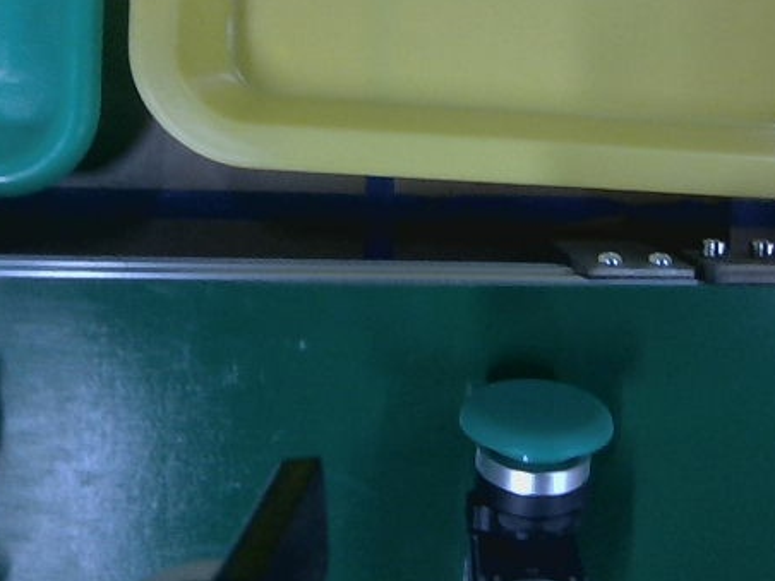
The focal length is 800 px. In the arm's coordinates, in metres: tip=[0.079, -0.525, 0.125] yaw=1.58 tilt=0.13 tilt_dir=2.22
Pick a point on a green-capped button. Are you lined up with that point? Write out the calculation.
Green-capped button: pixel (527, 422)
Going straight down, the gripper lands at: (524, 385)
Error right in the picture ~ 0.000 m
Error up in the picture ~ -0.007 m
Picture right, in the arm's axes = (cos(yaw), sin(yaw)) = (cos(1.58), sin(1.58)) = (-0.009, 1.000)
Picture up, in the arm's axes = (-sin(yaw), cos(yaw)) = (-1.000, -0.009)
Move = error right * picture right + error up * picture up = 0.000 * (-0.009, 1.000) + (-0.007) * (-1.000, -0.009) = (0.007, 0.000) m
Target = tip + move = (0.079, -0.525) + (0.007, 0.000) = (0.086, -0.525) m
Distance to move = sqrt(0.007**2 + 0.000**2) = 0.007 m
Lined up (within 0.02 m)? 0.007 < 0.02, so yes
